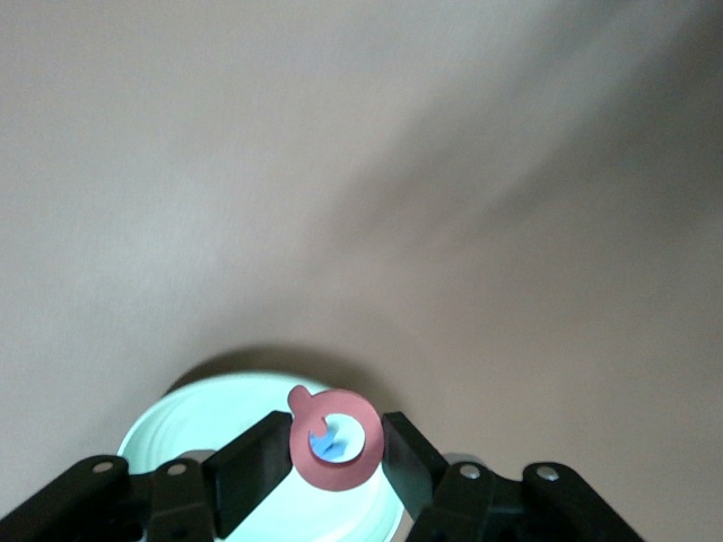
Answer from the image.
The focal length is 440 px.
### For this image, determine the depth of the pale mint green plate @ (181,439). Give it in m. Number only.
0.309

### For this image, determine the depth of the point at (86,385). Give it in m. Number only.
0.297

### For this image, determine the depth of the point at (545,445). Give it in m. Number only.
0.333

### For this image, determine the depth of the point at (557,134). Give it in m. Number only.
0.260

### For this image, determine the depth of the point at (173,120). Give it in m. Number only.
0.247

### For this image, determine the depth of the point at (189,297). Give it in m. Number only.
0.281

